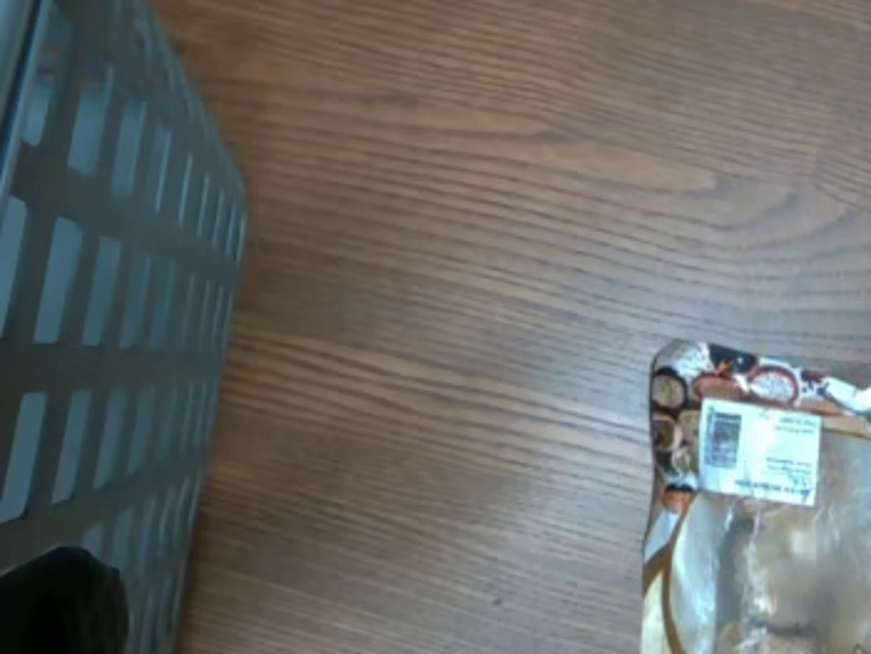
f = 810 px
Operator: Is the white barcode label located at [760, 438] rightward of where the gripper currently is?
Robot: Yes.
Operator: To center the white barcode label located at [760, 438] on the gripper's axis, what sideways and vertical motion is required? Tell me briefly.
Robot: Shift 11 cm right and 13 cm down.
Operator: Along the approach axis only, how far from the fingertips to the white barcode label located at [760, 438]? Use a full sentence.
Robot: The remaining forward travel before the fingers are even with the white barcode label located at [760, 438] is 21 cm.
